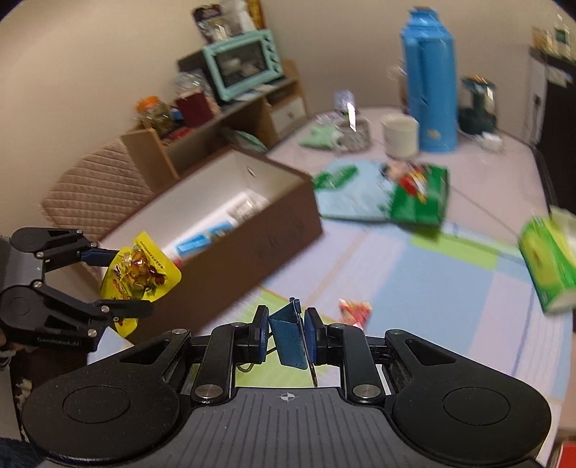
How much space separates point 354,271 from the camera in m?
0.384

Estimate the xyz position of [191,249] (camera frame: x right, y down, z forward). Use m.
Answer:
(-0.179, 0.000, 0.486)

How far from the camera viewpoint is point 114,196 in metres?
0.894

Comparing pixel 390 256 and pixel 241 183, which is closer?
pixel 390 256

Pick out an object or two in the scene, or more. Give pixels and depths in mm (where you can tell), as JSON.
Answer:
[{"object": "blue tube", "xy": [202, 243]}, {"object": "pouch", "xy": [138, 271], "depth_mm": 219}, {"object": "mint oven", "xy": [241, 62], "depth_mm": 1103}, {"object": "blue binder clip", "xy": [288, 336], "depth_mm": 122}]

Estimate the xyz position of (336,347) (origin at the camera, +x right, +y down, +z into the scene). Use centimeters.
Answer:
(1.8, 3.5, 9.2)

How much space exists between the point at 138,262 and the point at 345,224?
334 mm

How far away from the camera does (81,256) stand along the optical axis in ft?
0.672

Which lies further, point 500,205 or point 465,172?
point 465,172

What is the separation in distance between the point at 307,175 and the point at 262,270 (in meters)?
0.154

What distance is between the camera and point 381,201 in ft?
1.352

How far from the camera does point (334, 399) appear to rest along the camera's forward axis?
0.179 feet

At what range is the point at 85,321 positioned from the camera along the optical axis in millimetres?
155

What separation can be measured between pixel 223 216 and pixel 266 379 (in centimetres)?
36.0

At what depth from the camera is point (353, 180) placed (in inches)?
18.55

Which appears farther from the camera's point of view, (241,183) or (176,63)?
(176,63)

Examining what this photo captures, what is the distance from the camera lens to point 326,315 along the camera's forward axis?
13.66 inches

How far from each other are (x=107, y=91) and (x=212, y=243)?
3.884ft
